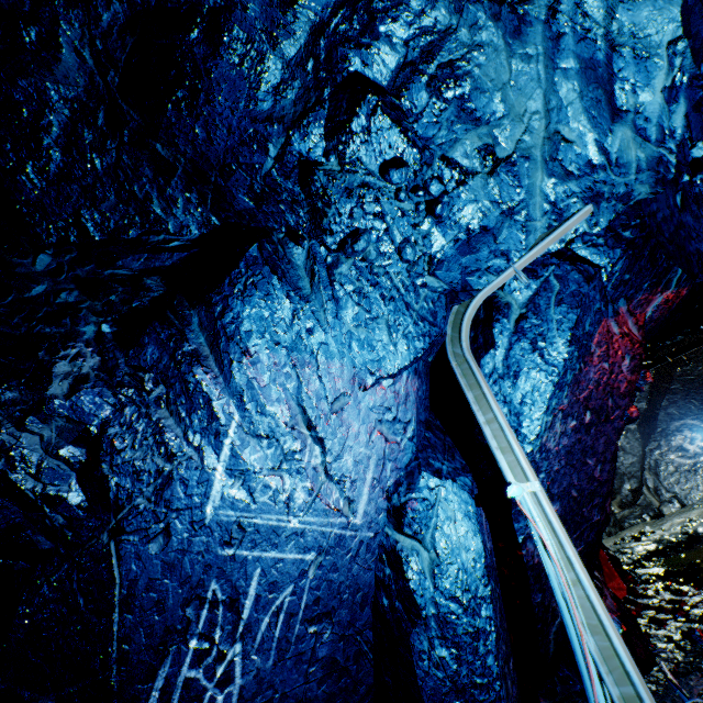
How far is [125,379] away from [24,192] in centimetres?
132

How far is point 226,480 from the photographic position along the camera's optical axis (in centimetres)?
227

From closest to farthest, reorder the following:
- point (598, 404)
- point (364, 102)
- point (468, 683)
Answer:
1. point (364, 102)
2. point (468, 683)
3. point (598, 404)

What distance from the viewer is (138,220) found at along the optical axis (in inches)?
95.0

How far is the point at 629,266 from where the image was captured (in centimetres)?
338

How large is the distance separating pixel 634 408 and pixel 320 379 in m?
3.57

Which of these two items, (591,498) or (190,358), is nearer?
(190,358)

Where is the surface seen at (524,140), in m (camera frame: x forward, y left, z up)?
(2.60, -1.28, 1.56)

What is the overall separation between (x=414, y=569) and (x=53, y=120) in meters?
3.90

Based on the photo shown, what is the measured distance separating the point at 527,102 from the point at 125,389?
3287 millimetres

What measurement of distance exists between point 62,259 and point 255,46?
1779 mm

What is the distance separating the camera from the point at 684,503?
13.6 m

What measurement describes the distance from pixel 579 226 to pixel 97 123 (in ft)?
12.3

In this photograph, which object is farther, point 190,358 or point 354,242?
point 354,242

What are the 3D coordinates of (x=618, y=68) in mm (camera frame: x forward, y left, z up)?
(2082, -1584, 1675)

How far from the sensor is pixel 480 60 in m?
2.23

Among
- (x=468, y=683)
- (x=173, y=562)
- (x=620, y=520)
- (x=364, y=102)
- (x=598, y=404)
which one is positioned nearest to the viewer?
(x=173, y=562)

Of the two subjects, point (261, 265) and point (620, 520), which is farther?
point (620, 520)

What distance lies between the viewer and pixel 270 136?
2.30 meters

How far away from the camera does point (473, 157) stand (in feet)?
8.92

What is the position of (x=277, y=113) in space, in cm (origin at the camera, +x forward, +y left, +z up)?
(226, 48, 153)

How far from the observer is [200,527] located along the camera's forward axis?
7.06 ft

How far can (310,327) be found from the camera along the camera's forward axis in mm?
2697
